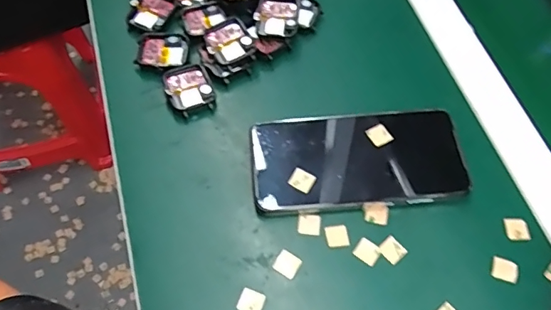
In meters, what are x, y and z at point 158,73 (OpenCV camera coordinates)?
(-0.101, -0.071, 0.417)

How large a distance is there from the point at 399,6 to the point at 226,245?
0.938 feet

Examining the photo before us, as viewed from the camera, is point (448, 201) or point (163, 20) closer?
point (448, 201)

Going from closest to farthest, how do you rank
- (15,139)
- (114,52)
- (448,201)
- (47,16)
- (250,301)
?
1. (250,301)
2. (448,201)
3. (114,52)
4. (47,16)
5. (15,139)

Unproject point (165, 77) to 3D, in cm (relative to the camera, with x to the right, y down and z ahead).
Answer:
(-9.4, -6.6, 41.1)

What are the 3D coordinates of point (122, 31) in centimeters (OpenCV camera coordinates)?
(-14.0, -11.2, 43.8)

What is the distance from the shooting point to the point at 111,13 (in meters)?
0.454

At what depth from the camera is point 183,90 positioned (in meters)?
0.407

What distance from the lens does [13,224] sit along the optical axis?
43.18 inches

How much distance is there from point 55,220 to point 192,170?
853 millimetres

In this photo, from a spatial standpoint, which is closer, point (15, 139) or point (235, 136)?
point (235, 136)

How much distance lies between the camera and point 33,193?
1117 millimetres

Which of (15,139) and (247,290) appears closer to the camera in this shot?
(247,290)

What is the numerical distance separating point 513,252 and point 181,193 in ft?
0.822

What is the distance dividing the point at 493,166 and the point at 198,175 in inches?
9.23

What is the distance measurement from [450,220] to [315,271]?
0.110 metres

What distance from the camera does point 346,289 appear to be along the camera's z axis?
338 mm

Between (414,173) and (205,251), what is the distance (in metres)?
0.167

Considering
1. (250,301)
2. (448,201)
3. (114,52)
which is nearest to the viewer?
(250,301)

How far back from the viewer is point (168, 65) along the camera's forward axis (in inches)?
16.34

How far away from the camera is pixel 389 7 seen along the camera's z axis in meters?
0.466

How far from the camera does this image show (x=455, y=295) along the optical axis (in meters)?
0.338

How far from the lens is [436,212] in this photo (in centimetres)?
36.5
